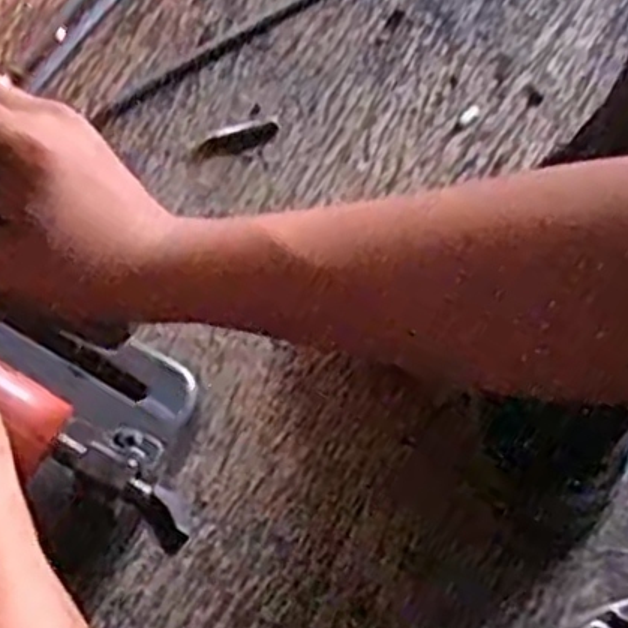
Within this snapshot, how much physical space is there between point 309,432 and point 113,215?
1.241 feet

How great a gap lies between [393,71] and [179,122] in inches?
7.33

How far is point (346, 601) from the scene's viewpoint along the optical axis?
0.701 m

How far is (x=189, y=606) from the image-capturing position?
0.687 metres

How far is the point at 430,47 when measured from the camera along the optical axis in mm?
836

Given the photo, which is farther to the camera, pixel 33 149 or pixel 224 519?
pixel 224 519

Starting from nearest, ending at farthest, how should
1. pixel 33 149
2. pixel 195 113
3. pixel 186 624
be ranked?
pixel 33 149 → pixel 186 624 → pixel 195 113

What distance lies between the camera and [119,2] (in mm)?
824

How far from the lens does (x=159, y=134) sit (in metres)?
0.792

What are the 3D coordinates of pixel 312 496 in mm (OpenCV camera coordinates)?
(-1, 133, 722)

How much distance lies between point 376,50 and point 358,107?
0.183 feet

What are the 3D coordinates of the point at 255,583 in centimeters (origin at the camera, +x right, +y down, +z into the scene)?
(-4.1, 18.9, 69.8)

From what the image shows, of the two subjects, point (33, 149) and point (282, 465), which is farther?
point (282, 465)

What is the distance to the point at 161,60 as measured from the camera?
31.94 inches

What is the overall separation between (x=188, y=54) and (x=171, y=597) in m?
0.432

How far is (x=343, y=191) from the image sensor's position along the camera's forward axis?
799 millimetres

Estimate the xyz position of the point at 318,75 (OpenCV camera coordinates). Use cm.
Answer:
(0.4, -20.0, 82.1)

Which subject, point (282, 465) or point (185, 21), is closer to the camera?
point (282, 465)

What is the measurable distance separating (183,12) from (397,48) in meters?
0.184

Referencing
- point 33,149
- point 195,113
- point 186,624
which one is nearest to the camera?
point 33,149

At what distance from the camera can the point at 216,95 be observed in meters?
0.808

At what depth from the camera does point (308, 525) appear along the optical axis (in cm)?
71.5

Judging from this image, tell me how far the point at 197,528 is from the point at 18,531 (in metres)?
0.435
